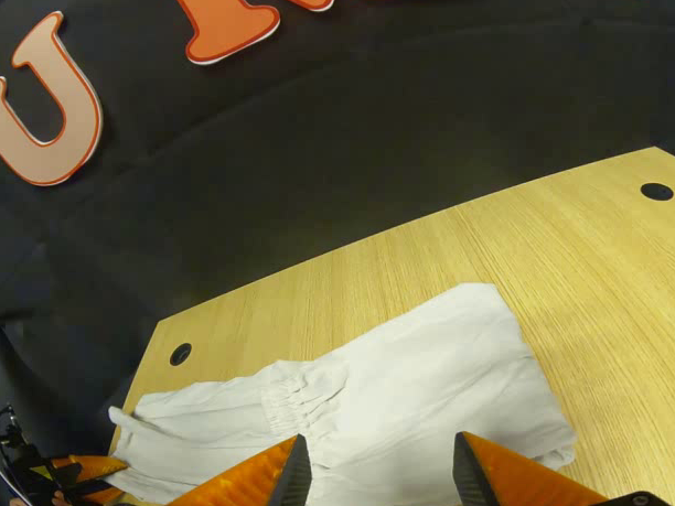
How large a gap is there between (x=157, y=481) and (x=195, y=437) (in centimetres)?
9.1

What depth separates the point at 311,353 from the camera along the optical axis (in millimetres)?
446

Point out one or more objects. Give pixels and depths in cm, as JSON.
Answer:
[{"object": "gathered elastic waist", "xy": [296, 400], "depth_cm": 35.7}, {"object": "trousers", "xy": [367, 413], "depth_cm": 29.0}, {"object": "wooden counter", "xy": [654, 325], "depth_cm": 24.6}]

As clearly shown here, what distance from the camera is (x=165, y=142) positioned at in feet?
1.432

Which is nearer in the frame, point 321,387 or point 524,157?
point 321,387

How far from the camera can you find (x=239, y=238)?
579 mm

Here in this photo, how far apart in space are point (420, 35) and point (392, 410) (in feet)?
1.560

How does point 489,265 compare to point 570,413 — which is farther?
point 489,265

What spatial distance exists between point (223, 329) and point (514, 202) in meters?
0.556

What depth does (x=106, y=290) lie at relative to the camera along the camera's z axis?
0.638 metres

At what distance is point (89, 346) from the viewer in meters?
0.678

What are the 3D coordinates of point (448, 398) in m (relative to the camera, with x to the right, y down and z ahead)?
(0.092, 0.137, 0.261)

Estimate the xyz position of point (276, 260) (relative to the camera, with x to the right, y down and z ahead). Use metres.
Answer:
(-0.110, 0.014, 0.625)

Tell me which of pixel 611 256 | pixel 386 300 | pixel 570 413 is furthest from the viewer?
pixel 386 300

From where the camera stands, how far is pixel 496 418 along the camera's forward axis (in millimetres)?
222

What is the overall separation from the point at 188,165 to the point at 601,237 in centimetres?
58.3

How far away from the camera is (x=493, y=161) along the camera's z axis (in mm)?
494

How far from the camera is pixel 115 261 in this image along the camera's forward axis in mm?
586
